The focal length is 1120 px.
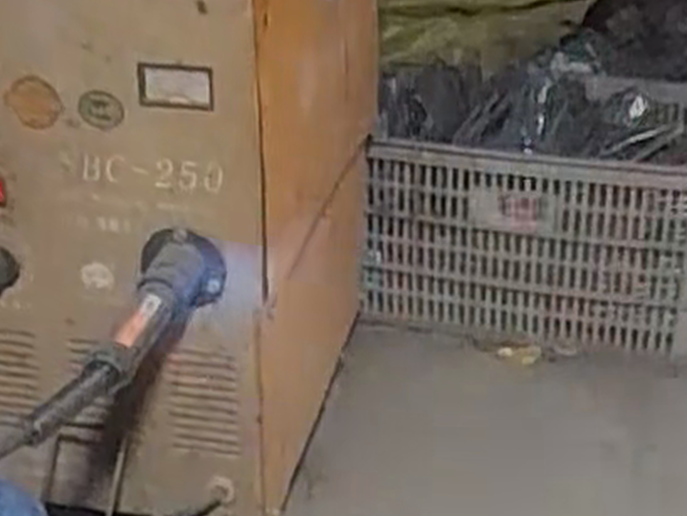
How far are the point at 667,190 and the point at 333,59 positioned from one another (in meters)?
0.549

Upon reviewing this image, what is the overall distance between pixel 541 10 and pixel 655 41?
1.477 feet

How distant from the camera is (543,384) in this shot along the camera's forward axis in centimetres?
166.9

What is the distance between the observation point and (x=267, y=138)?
103.7 cm

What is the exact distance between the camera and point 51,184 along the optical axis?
1.051 m

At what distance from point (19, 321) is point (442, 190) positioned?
2.315 feet

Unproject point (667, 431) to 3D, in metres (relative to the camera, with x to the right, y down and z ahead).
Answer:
(0.442, 0.236, 1.534)

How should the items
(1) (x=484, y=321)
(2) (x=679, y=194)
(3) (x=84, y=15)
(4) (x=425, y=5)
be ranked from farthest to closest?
(4) (x=425, y=5)
(1) (x=484, y=321)
(2) (x=679, y=194)
(3) (x=84, y=15)

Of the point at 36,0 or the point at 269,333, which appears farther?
the point at 269,333

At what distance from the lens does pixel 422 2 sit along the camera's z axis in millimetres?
2021

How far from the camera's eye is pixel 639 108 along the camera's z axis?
1813 millimetres

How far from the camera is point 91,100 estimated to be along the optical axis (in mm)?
1010

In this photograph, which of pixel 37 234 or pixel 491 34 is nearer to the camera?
pixel 37 234

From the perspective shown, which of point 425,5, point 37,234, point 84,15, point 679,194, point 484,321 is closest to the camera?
point 84,15

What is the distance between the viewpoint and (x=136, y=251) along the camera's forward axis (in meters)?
1.071

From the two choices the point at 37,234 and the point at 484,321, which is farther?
the point at 484,321

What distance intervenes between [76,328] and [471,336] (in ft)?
2.550

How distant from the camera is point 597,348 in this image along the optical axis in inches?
67.64

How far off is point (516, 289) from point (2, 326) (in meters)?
0.807

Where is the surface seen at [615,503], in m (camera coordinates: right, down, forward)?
(0.355, 0.320, 1.469)

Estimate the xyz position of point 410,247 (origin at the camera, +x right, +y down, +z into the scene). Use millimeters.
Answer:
(101, -15, 1694)

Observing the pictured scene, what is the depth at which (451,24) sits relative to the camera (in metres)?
2.078
